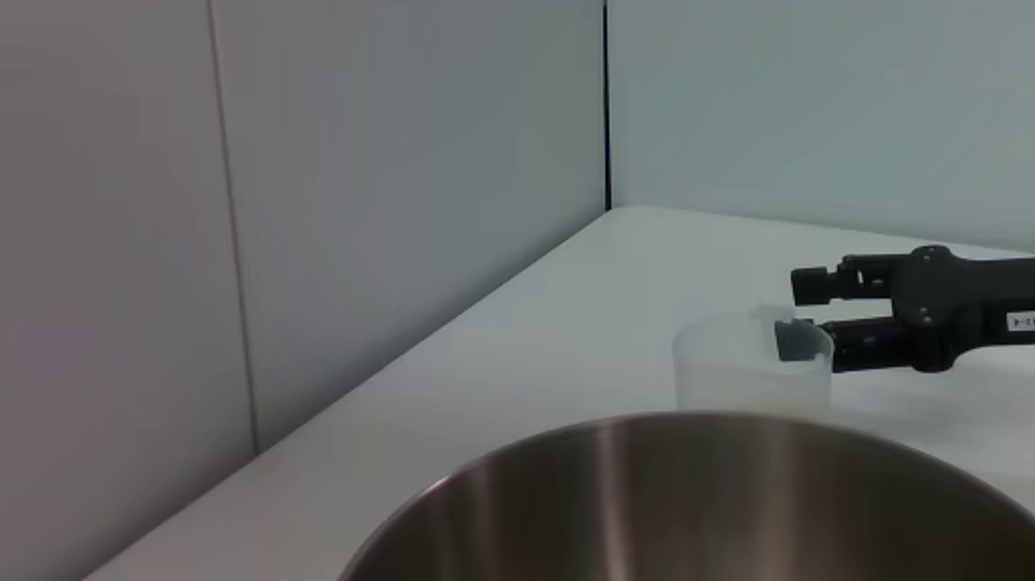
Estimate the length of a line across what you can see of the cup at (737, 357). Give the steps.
Physical span ≈ 7.5 cm
Opposite edges: (672, 353), (831, 365)
Apparent span = √((831 - 672)² + (365 - 353)²) = 159 px
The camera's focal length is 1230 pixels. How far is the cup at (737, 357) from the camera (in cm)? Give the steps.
Depth = focal length × physical span / apparent span = 1230 × 7.5 / 159 = 58.0 cm
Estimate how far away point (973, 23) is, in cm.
81.4
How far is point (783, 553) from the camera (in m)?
0.437
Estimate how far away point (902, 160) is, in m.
0.864
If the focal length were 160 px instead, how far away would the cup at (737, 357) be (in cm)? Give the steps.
Depth = focal length × physical span / apparent span = 160 × 7.5 / 159 = 7.5 cm
